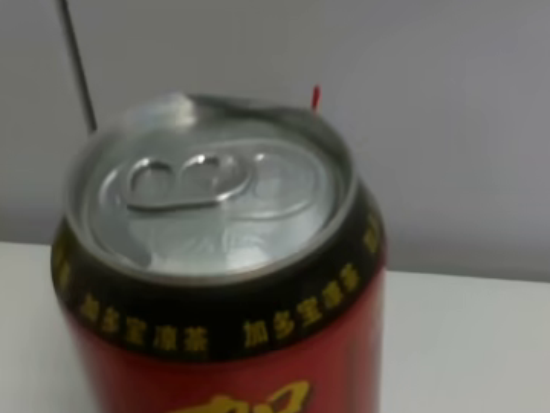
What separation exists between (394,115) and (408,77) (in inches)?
0.55

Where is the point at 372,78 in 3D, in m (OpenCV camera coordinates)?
(0.029, -0.037, 0.270)

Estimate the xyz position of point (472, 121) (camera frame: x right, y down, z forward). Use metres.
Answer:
(0.060, -0.026, 0.277)

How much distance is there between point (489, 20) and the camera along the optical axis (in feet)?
0.844

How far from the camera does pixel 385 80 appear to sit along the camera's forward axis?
0.886 feet

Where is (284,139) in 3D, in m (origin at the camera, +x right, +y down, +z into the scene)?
(0.002, -0.013, 0.180)

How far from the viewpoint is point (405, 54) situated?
0.264 metres

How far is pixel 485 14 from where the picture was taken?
0.256 meters

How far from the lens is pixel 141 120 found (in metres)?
0.186

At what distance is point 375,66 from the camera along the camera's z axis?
0.878 feet

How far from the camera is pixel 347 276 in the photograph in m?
0.164

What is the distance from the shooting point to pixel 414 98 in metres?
0.273

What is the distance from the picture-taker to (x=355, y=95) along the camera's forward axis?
0.903ft
